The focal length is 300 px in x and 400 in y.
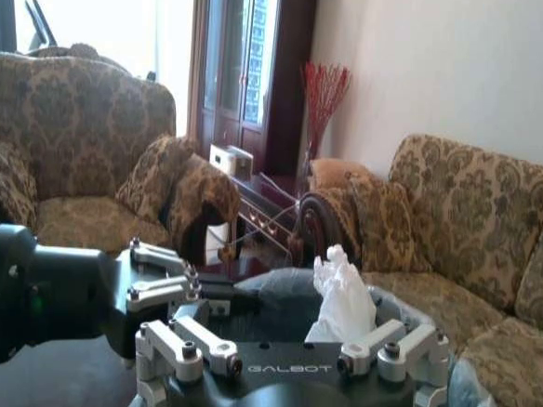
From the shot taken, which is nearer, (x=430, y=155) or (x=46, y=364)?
(x=46, y=364)

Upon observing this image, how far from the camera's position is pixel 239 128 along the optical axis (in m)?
3.135

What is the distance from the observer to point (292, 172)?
118.49 inches

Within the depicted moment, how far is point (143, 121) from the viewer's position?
6.008ft

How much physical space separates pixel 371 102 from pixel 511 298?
1391 mm

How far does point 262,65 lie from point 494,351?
7.796 ft

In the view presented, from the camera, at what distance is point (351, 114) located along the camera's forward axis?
2522 mm

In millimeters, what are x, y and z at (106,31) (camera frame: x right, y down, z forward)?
(-1867, -1463, 3374)

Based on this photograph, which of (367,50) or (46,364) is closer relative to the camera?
(46,364)

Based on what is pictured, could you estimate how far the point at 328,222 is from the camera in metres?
1.515

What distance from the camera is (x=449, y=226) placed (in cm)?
159.0

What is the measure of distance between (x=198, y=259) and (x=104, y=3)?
2977 millimetres

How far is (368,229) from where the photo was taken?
4.887 feet

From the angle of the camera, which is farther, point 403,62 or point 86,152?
point 403,62

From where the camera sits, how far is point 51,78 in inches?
60.47

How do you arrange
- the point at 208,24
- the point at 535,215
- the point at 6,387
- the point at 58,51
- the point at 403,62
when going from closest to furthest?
the point at 6,387 < the point at 535,215 < the point at 58,51 < the point at 403,62 < the point at 208,24

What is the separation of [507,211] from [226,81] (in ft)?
9.077

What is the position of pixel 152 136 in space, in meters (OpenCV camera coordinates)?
(-0.737, -0.314, 1.862)

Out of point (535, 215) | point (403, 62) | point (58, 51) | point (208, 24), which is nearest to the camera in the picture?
point (535, 215)

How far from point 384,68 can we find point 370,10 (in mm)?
379

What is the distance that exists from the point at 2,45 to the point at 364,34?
3.371 m

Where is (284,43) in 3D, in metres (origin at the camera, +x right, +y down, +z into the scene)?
(0.108, -1.042, 2.635)

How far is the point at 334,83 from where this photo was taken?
257.2cm
